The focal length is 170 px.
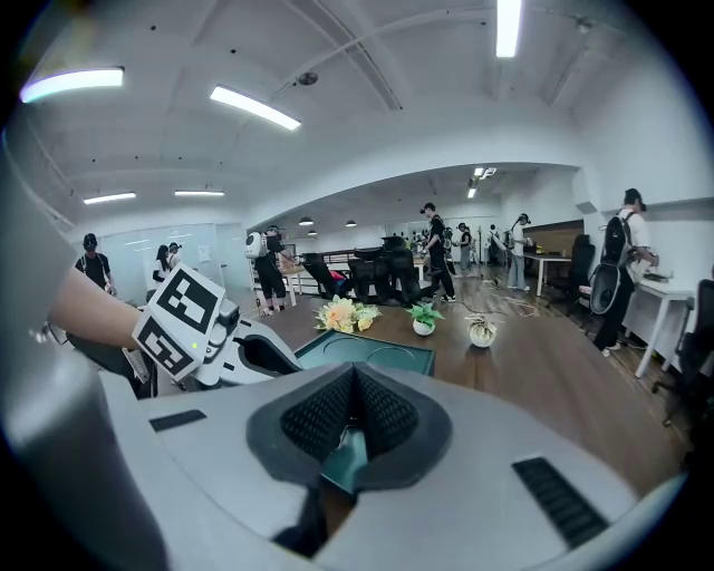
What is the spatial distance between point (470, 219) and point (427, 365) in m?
5.329

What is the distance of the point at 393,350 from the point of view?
0.309 metres

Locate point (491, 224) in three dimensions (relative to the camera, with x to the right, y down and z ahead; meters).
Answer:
(3.754, -1.633, 3.893)

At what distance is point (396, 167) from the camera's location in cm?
233.8

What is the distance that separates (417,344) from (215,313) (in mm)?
447

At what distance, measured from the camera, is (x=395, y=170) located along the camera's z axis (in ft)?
7.733

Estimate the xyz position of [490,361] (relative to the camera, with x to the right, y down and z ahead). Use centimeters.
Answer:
(30.4, 18.4, 30.8)

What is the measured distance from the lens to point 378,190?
430.9 cm

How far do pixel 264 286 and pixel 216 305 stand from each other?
2.818m

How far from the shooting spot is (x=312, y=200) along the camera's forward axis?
3272 mm

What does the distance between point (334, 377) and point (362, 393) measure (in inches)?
0.96

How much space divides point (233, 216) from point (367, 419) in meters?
6.319

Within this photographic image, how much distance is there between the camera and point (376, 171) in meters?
2.507

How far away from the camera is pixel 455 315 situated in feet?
1.838

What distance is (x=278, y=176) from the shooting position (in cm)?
355.4

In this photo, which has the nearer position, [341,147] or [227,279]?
[341,147]

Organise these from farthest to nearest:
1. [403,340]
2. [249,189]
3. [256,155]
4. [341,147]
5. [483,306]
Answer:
[249,189] → [256,155] → [341,147] → [483,306] → [403,340]

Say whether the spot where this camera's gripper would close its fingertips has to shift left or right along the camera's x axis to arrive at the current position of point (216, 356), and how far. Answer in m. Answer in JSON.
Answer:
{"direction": "left", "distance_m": 0.138}

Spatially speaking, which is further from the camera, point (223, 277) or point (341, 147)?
point (223, 277)

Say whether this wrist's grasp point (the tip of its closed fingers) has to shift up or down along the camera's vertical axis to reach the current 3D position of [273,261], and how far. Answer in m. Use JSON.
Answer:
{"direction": "up", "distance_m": 0.387}

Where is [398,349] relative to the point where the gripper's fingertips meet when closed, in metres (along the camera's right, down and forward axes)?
(0.085, 0.078, 0.202)

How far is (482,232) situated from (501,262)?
3.435 feet

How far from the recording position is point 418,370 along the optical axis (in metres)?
0.246

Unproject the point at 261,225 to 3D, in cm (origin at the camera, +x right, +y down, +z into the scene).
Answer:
(-303.0, -177.2, 469.2)

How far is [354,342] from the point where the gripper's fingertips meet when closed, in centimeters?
25.6

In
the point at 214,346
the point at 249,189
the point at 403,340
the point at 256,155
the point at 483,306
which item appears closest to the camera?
the point at 214,346

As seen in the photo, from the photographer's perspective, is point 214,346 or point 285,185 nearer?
point 214,346
